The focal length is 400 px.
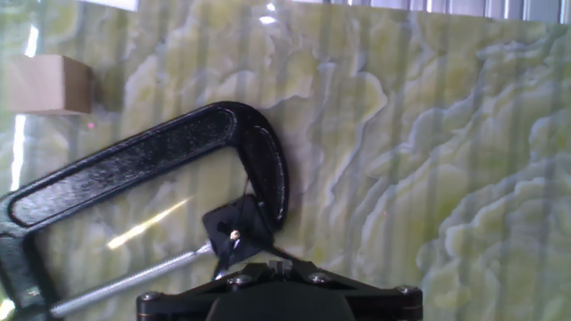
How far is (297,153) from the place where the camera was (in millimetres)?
396

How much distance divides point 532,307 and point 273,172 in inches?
11.55

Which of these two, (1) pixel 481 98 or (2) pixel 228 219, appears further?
(1) pixel 481 98

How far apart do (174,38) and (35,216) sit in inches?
8.26

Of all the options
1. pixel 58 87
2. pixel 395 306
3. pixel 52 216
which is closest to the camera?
pixel 395 306

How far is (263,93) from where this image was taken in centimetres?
39.4

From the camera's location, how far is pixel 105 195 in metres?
0.377

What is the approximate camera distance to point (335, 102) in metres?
0.396

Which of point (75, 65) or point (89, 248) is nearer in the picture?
point (75, 65)

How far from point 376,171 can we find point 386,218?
4.7 cm

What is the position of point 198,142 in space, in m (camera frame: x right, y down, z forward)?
(-0.084, -0.014, 0.378)

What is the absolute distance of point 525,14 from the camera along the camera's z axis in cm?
39.9

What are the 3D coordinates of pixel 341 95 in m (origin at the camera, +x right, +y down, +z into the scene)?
(0.052, -0.060, 0.395)

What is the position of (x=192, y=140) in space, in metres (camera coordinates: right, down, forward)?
(-0.090, -0.015, 0.378)

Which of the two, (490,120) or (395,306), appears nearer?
(395,306)

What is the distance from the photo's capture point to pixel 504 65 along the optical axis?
0.399 metres

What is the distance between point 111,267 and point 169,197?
8.8 cm

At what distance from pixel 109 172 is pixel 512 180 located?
390 millimetres

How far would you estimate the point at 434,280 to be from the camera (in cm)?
40.2

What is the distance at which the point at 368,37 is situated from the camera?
39.5 centimetres

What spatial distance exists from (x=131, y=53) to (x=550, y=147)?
42.2 centimetres

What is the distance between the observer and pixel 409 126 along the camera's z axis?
398 mm

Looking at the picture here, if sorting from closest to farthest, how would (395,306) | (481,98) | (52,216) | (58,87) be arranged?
(395,306), (58,87), (52,216), (481,98)
